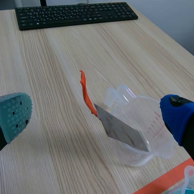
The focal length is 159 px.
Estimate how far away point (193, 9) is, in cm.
66.7
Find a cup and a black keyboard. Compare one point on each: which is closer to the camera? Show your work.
Cup: pixel (142, 131), depth ≈ 28.4 cm
Black keyboard: pixel (76, 14), depth ≈ 55.2 cm
Compare the depths: 28.4 < 55.2
Closer to the camera: cup
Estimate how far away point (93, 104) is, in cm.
33.6
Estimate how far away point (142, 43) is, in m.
0.512
